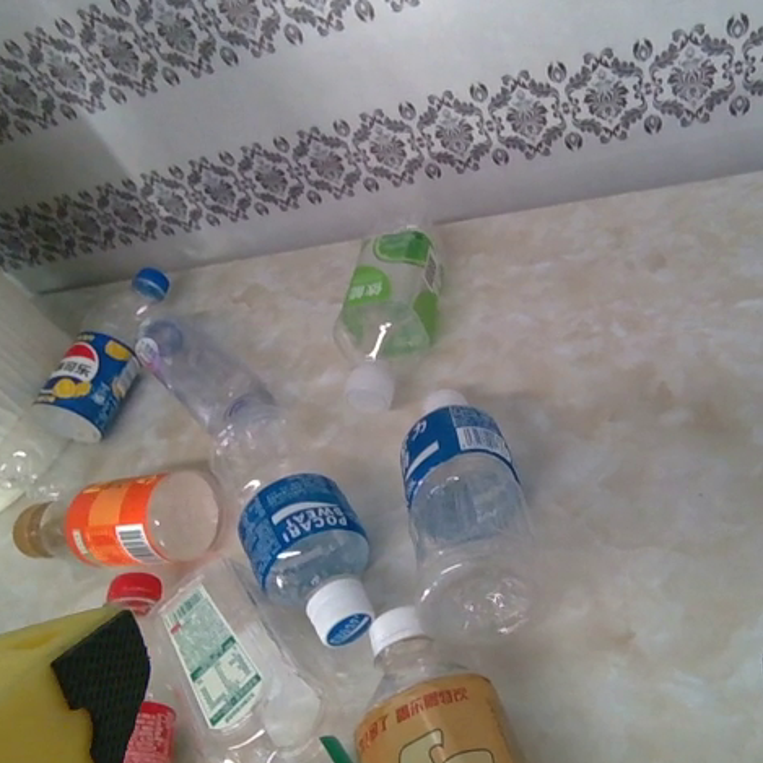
- After mirroring the image left-to-right, would the Pocari bottle at (305, 544) sit to the left or right of the blue-label bottle at (462, 488)?
= right
- Two claims: the Pocari bottle at (305, 544) is to the left of the blue-label bottle at (462, 488), or the Pocari bottle at (305, 544) is to the right of the blue-label bottle at (462, 488), from the camera's view. Which direction appears in the false claim: left or right?
= right
- If the gripper moved sideways into the green bottle at (389, 295), which side of the gripper, right or left, would trail behind the contact, as the camera sees it?
= right
- Ranked by vertical place in the image, with rank 1 nearest the top edge, which of the tan-label bottle at (430, 732) or the blue-label bottle at (462, 488) has the lower-numbered rank?
= the blue-label bottle
- Judged from the camera's view, is the sentence 'the green bottle at (389, 295) is not on the gripper's left' false or true?
= false
